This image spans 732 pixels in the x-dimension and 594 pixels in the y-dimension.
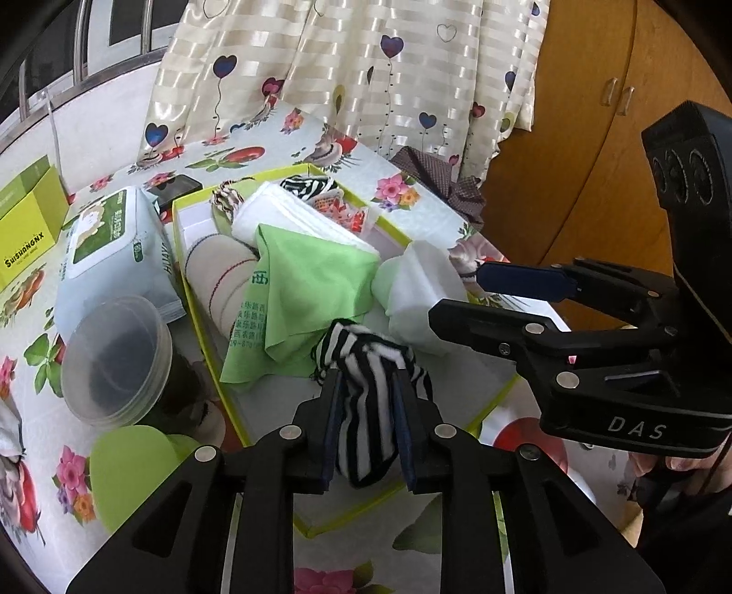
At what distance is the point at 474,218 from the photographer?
0.596m

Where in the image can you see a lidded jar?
(119, 357)

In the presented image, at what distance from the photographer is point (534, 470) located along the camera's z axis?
56 millimetres

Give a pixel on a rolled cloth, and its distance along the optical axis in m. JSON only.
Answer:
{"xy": [215, 274], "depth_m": 0.138}

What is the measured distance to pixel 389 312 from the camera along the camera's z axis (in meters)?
0.149

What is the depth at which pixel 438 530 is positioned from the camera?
11.0cm

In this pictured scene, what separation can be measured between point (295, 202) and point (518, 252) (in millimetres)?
907

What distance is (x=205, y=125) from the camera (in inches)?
15.00

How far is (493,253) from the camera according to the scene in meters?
0.243

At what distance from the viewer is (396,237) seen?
21.1 centimetres

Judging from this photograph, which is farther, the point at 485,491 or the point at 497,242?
the point at 497,242

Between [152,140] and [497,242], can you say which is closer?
[152,140]

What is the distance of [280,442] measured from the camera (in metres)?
0.073

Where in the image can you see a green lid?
[128,466]

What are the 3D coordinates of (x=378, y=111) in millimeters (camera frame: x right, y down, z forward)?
(35, -490, 582)

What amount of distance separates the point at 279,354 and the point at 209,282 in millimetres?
56

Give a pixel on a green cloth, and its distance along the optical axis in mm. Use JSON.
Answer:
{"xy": [311, 283], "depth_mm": 161}

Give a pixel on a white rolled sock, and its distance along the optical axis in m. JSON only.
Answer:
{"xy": [421, 293], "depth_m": 0.137}

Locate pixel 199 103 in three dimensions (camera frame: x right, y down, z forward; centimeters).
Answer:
(-28.6, -35.3, 32.8)

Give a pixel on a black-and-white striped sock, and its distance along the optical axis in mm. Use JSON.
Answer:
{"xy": [371, 402], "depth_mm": 115}

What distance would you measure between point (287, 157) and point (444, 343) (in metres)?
0.352

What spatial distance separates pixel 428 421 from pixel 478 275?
10.5cm

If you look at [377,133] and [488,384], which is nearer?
[488,384]
